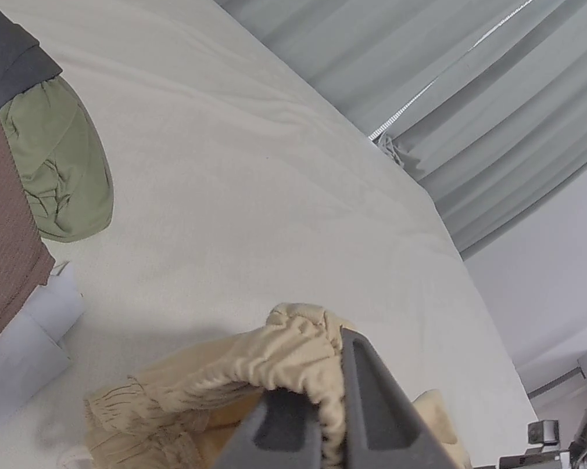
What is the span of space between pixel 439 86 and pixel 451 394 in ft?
3.925

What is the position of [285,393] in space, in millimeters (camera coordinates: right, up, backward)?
(-3, -39, -71)

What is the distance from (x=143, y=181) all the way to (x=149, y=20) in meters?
0.389

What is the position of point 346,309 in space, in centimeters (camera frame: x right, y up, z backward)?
(7.3, -10.8, -42.8)

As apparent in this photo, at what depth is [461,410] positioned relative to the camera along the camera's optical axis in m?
0.476

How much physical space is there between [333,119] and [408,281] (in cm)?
65.5

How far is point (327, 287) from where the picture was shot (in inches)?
16.84

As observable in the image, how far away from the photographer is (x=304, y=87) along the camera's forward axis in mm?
1013

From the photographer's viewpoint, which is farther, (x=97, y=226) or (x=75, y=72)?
(x=75, y=72)

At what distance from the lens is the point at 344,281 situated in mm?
465

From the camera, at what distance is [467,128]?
1273mm

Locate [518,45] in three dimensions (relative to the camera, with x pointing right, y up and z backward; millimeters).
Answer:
(1006, 812, -947)

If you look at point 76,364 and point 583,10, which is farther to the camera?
point 583,10

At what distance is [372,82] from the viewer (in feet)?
3.684

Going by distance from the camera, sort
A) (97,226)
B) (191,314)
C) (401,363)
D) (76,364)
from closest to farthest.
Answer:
(76,364)
(97,226)
(191,314)
(401,363)

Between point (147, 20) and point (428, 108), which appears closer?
point (147, 20)

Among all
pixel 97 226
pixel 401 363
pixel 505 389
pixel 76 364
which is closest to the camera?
pixel 76 364

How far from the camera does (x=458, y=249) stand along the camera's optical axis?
2.004 meters

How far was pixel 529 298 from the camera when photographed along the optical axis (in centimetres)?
172.7

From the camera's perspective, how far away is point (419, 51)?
100.4 cm

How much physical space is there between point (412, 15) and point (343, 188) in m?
0.810

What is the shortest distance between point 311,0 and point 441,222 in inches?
46.15

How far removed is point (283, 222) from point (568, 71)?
171.6cm
